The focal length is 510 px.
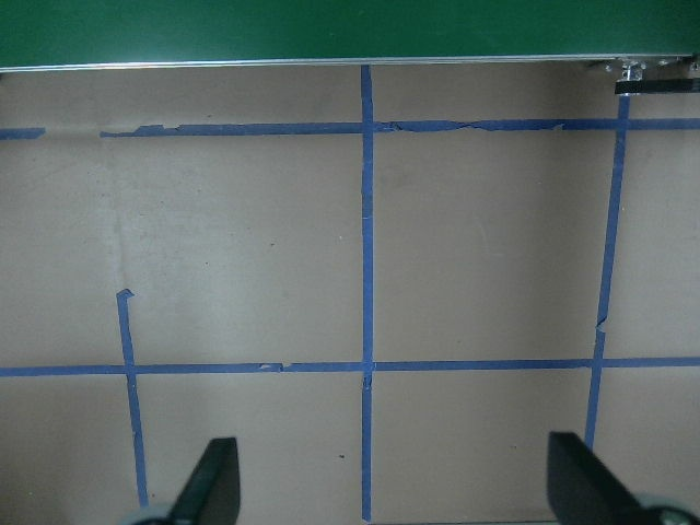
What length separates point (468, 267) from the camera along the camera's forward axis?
0.506 metres

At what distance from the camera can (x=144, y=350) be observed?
20.56 inches

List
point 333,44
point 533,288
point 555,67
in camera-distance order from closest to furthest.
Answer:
point 333,44 → point 555,67 → point 533,288

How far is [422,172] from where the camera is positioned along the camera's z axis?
1.593ft

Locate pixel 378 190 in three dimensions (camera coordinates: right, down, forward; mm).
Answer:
(24, -68, 489)

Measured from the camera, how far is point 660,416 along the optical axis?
1.779ft

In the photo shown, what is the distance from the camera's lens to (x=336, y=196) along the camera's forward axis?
1.607ft

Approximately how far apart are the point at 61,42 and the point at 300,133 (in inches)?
8.01

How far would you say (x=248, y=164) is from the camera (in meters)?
0.483

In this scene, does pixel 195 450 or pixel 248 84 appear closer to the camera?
pixel 248 84

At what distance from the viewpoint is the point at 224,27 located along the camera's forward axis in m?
0.392

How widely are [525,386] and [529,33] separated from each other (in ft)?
1.125

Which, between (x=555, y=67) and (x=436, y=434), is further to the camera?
(x=436, y=434)

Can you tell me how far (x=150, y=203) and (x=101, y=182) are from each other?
0.165 ft

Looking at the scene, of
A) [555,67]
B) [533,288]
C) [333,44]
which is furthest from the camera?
[533,288]

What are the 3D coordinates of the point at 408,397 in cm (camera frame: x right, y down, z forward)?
(5.7, 14.4, 53.5)

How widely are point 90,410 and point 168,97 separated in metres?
0.336

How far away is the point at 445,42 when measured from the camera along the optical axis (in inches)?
15.50

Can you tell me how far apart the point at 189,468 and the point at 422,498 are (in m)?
0.258

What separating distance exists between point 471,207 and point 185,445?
39.3 centimetres

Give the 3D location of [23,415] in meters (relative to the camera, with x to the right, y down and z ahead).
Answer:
(-0.353, 0.164, 0.537)

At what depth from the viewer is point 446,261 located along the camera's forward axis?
1.655 ft

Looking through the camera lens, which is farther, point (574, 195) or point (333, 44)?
point (574, 195)
